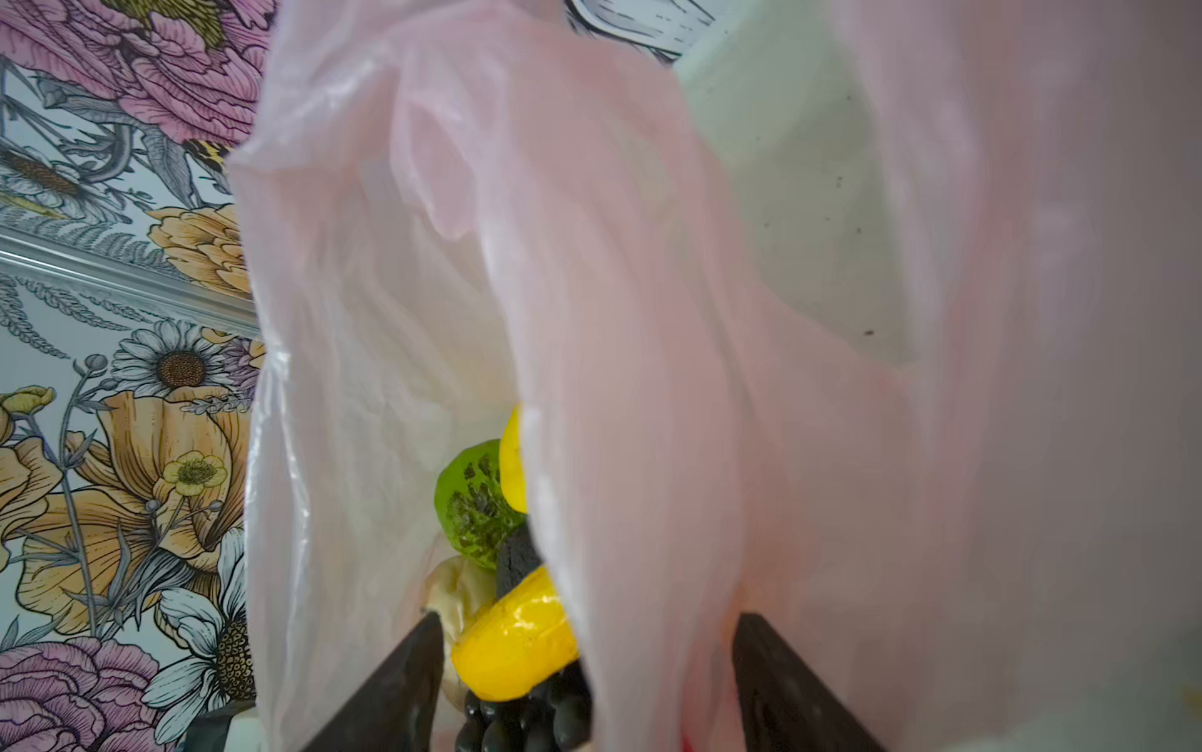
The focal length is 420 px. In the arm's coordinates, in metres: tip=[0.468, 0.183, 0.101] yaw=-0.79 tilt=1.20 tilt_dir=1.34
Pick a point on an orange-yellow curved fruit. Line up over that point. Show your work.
Orange-yellow curved fruit: pixel (519, 643)
Spot straight below the gripper: (797, 628)
Offset right in the image ≈ -0.069 m
Offset up in the image ≈ -0.005 m
Image right, in the arm's axes = (cos(yaw), sin(yaw)) = (cos(-0.79), sin(-0.79)) = (0.704, -0.710)
Image up, in the arm's axes = (-sin(yaw), cos(yaw)) = (0.710, 0.704)
Move = offset right × image right + offset up × image up = -0.069 × (0.704, -0.710) + (-0.005) × (0.710, 0.704) = (-0.052, 0.045) m
Goal = tip + move = (0.468, 0.183) + (-0.052, 0.045) = (0.416, 0.228) m
Distance to move = √((-0.052)² + 0.045²) = 0.069 m
Lined up before the move (within 0.02 m)? 0.069 ≥ 0.02, so no
